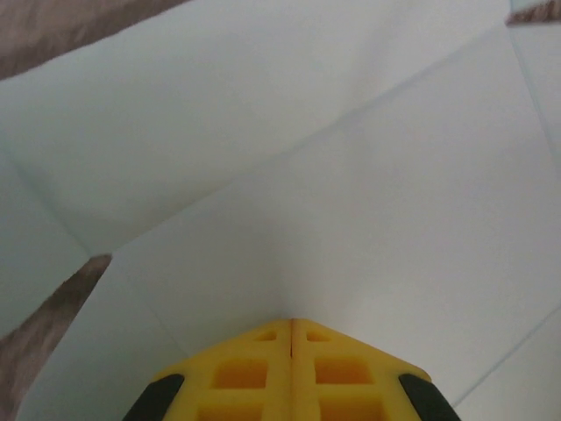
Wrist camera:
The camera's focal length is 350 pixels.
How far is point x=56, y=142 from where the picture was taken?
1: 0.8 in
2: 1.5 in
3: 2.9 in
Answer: 3
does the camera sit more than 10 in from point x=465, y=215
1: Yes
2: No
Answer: 2
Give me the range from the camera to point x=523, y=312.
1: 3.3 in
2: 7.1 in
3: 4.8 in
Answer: 3
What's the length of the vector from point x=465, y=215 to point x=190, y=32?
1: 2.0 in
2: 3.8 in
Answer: 2
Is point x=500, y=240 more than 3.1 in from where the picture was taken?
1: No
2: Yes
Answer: 2
